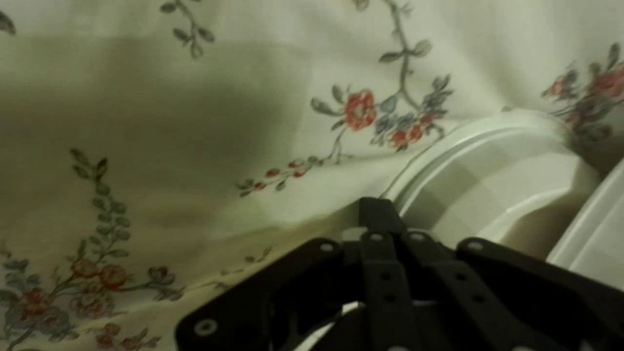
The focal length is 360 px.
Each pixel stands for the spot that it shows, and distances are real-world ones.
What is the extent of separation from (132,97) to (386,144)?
98 mm

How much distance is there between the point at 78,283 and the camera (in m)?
0.15

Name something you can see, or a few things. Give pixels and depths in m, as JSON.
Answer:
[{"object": "bed", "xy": [195, 117], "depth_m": 0.129}, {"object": "white bowl", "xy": [487, 185], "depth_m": 0.149}]

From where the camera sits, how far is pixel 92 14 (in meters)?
0.11

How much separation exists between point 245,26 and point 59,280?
0.13m

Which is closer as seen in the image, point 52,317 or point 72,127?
point 72,127

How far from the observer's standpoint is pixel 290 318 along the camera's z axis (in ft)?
0.34

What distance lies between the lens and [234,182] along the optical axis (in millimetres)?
145

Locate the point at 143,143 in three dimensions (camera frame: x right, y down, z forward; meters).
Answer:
(-0.062, -0.013, 0.130)

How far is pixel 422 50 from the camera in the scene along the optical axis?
13.4cm

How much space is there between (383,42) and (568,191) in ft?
0.33

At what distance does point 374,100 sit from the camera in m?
0.14

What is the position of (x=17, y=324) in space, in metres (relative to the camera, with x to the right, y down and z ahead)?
(-0.128, 0.063, 0.154)

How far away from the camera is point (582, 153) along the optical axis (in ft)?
0.58

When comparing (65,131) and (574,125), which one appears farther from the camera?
(574,125)

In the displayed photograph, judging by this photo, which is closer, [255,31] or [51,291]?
[255,31]

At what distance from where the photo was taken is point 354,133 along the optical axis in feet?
0.48

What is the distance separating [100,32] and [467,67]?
0.13 m
